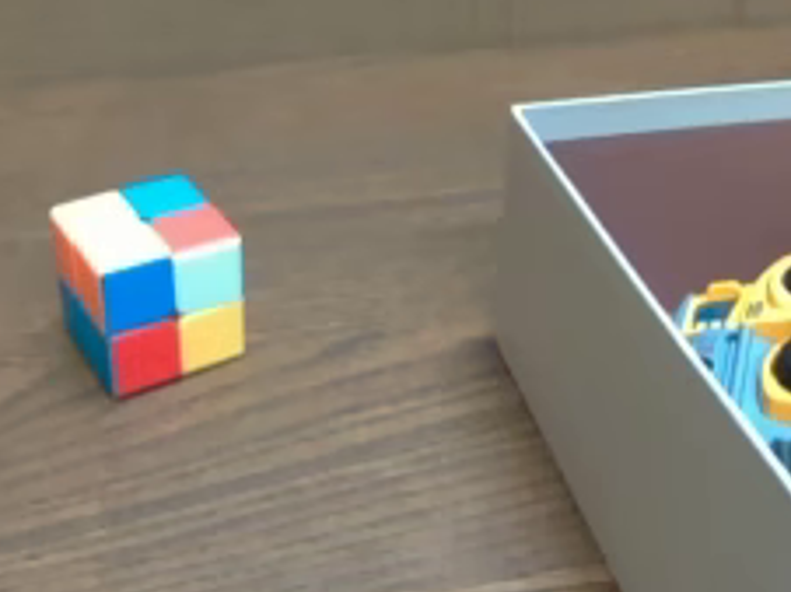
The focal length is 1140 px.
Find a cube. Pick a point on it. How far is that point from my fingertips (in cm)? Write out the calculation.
Where the fingertips would meet: pixel (319, 581), depth: about 9.5 cm
Cube: pixel (145, 239), depth: about 37.1 cm
Forward = object depth - fingertip depth = 37.1 - 9.5 = 27.6 cm
Right of the fingertips: about -6.0 cm
Down from the fingertips: about -1.4 cm
Straight-line distance = sqrt(forward^2 + right^2 + down^2) = sqrt(27.6^2 + (-6.0)^2 + (-1.4)^2) = 28.3 cm
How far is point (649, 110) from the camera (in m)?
0.373
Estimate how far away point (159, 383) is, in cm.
38.6
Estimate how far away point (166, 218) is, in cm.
38.2
